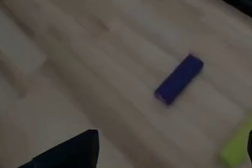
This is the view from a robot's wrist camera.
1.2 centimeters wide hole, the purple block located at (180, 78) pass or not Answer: no
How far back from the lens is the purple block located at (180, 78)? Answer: Around 31.4 centimeters.
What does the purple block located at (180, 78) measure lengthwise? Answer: Maybe 7.9 centimeters.
